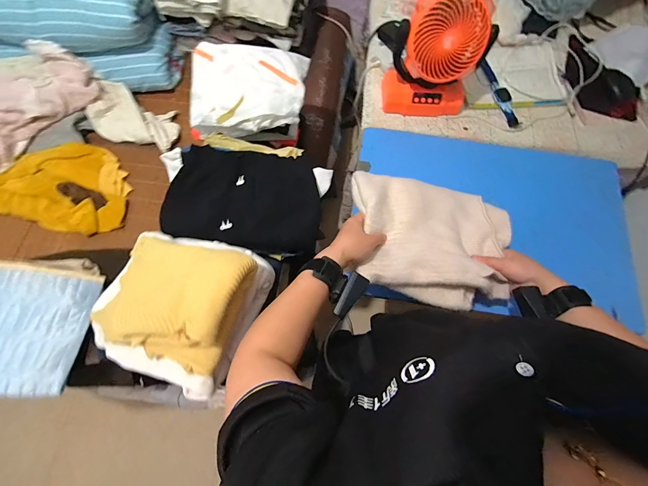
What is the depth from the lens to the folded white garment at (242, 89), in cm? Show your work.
Edges: (190, 89), (304, 89)
Physical size across the view: about 29.9 cm
Size in pixels = 304 - 190 = 114 px
Focal length: about 300 px
Depth = focal length * physical size / size in pixels = 300 * 29.9 / 114 = 78.7 cm
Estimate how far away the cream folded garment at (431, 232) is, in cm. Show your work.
Edges: (364, 230), (512, 230)
Physical size across the view: about 26.4 cm
Size in pixels = 512 - 364 = 148 px
Depth = focal length * physical size / size in pixels = 300 * 26.4 / 148 = 53.5 cm
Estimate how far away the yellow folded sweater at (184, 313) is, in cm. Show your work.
Edges: (120, 277), (237, 321)
Physical size across the view: about 21.1 cm
Size in pixels = sqrt((237 - 120)^2 + (321 - 277)^2) = 125 px
Depth = focal length * physical size / size in pixels = 300 * 21.1 / 125 = 50.6 cm
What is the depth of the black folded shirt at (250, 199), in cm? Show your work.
Edges: (165, 195), (321, 214)
Physical size across the view: about 32.2 cm
Size in pixels = sqrt((321 - 165)^2 + (214 - 195)^2) = 157 px
Depth = focal length * physical size / size in pixels = 300 * 32.2 / 157 = 61.5 cm
